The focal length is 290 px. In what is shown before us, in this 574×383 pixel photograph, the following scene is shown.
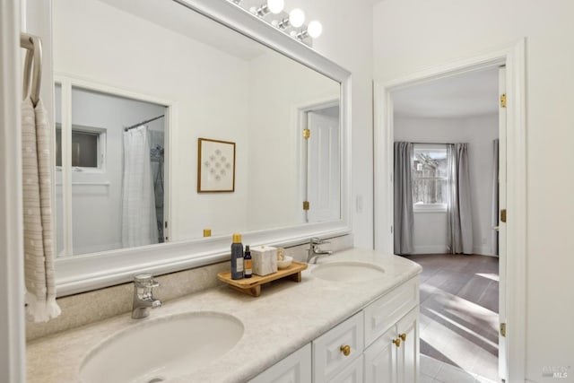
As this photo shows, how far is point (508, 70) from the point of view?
1729 mm

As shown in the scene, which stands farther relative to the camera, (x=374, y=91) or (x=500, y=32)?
(x=374, y=91)

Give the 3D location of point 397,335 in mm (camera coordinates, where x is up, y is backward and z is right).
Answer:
(-643, -1312, 493)

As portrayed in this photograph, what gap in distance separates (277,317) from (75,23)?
41.8 inches

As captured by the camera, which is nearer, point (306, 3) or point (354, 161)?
point (306, 3)

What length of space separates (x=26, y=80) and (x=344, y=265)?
1.48m

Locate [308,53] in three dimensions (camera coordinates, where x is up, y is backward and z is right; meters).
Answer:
(0.77, -1.64, 0.12)

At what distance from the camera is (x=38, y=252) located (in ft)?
1.42

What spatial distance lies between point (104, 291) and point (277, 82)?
3.88ft

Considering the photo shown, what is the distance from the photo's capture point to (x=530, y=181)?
1.67 m

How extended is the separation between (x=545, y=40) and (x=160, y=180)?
211cm

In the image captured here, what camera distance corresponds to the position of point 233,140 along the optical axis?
1322 mm

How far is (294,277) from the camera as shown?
126 centimetres

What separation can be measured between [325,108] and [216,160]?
2.88ft

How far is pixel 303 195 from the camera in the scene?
169cm

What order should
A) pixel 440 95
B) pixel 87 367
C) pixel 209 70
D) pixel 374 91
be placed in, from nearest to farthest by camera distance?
1. pixel 87 367
2. pixel 209 70
3. pixel 374 91
4. pixel 440 95

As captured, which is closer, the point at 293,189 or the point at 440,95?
the point at 293,189

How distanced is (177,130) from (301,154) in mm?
759

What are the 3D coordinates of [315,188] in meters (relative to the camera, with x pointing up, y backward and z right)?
(0.02, -1.77, 0.17)

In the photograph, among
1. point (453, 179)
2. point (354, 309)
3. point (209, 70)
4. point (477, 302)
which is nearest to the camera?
point (354, 309)

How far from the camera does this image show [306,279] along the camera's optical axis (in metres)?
1.29

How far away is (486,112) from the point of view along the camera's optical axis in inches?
195

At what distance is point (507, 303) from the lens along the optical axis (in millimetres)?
1755
